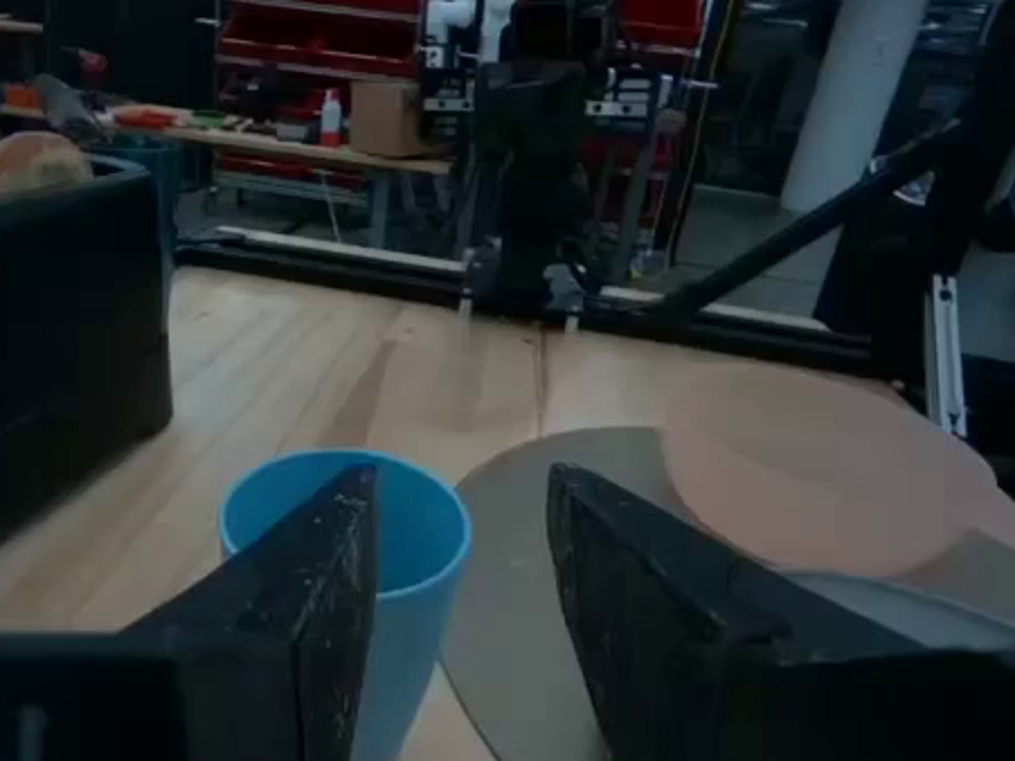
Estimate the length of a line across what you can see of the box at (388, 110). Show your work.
Physical size ~ 26.2 cm
Endpoints: (388, 82), (388, 156)
Apparent size = 156 - 82 = 74 px
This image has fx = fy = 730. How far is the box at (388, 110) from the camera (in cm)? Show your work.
Depth = focal length * physical size / apparent size = 730 * 26.2 / 74 = 258.5 cm
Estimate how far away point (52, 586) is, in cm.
32.5
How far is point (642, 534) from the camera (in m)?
0.080
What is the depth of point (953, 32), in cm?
471.2
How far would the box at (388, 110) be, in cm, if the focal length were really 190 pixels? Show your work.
Depth = focal length * physical size / apparent size = 190 * 26.2 / 74 = 67.3 cm
